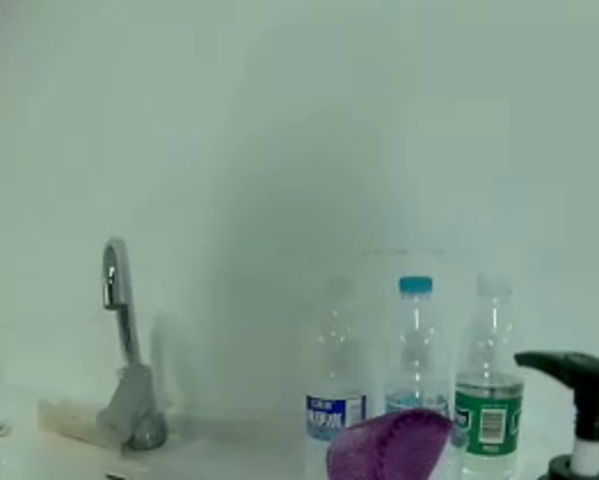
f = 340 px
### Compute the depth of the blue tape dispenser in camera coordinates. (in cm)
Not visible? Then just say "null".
null

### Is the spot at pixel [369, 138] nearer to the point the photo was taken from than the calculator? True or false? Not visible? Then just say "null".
null

### What's the z-distance of the spot at pixel [108, 184] from the camera (cm)?
Estimated at 56.4 cm.

### Tell me how far into the scene the black soap dispenser sits, measured from the camera. (in cm)
Not visible? Then just say "null".
5.6 cm or so.

